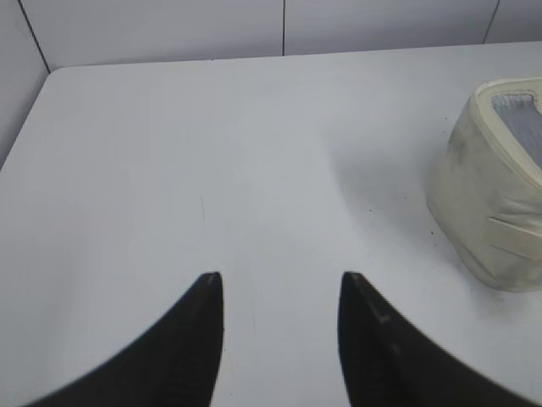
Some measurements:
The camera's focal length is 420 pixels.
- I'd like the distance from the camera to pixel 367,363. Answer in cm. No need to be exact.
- It's 9 centimeters away.
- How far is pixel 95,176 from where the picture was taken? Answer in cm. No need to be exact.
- Close to 49 centimeters.
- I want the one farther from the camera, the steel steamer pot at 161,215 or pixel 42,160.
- I can't spot any steel steamer pot.
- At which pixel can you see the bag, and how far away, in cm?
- 495,195, 34 centimeters
